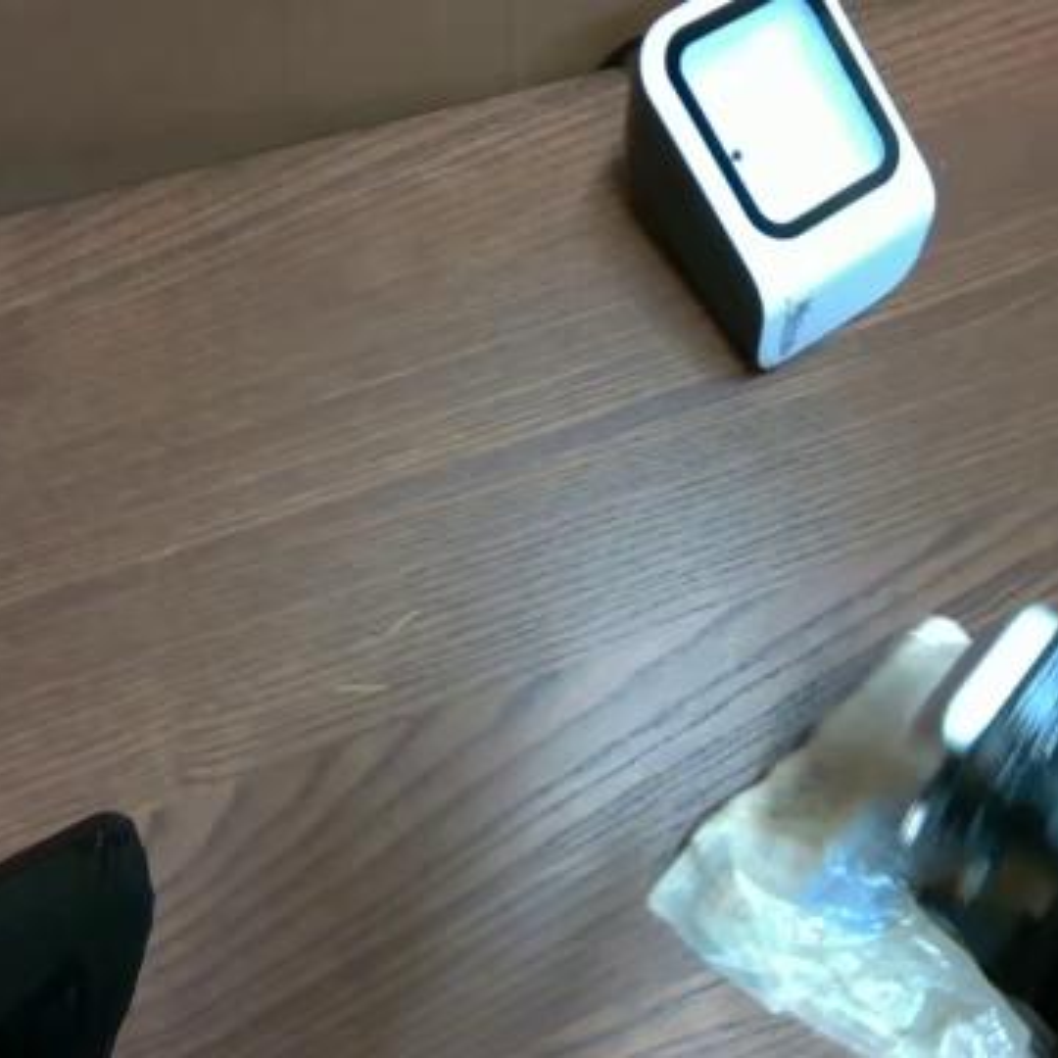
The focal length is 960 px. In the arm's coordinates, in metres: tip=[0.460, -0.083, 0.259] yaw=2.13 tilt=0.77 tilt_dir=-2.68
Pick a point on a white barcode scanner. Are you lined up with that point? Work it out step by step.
White barcode scanner: pixel (783, 186)
Spot straight below the gripper: (564, 846)
Offset right in the image ≈ 0.071 m
Offset up in the image ≈ 0.233 m
Image right, in the arm's axes = (cos(yaw), sin(yaw)) = (cos(2.13), sin(2.13)) = (-0.531, 0.848)
Image up, in the arm's axes = (-sin(yaw), cos(yaw)) = (-0.848, -0.531)
Move = offset right * image right + offset up * image up = 0.071 * (-0.531, 0.848) + 0.233 * (-0.848, -0.531) = (-0.235, -0.064) m
New position = tip + move = (0.460, -0.083) + (-0.235, -0.064) = (0.225, -0.147) m
Length of the move = sqrt((-0.235)^2 + (-0.064)^2) = 0.244 m
Lined up (within 0.02 m)? 0.244 >= 0.02, so no
